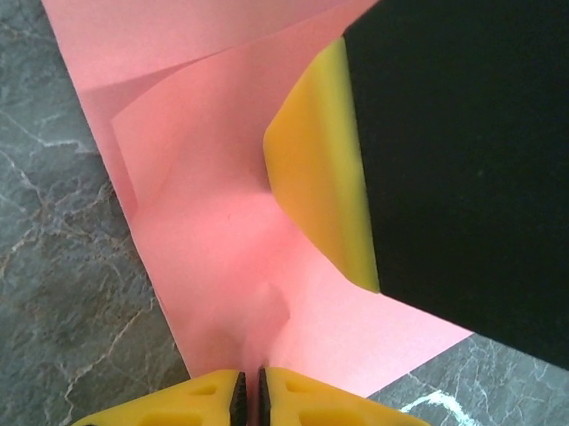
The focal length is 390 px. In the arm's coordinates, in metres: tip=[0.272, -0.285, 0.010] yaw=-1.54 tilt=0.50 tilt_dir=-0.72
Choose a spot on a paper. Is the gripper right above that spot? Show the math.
Paper: at (250, 296)
Going straight down, the gripper lands at: (249, 385)
Error right in the picture: about 0.000 m
Error up in the picture: about 0.022 m
Picture right, in the arm's axes = (cos(yaw), sin(yaw)) = (cos(-1.54), sin(-1.54)) = (0.031, -1.000)
Picture up, in the arm's axes = (-sin(yaw), cos(yaw)) = (1.000, 0.031)
Move = error right * picture right + error up * picture up = 0.000 * (0.031, -1.000) + 0.022 * (1.000, 0.031) = (0.022, 0.001) m
Goal = tip + move = (0.272, -0.285) + (0.022, 0.001) = (0.294, -0.284) m
Distance to move = sqrt(0.022^2 + 0.001^2) = 0.022 m
Lined up (within 0.02 m)? 0.022 >= 0.02, so no
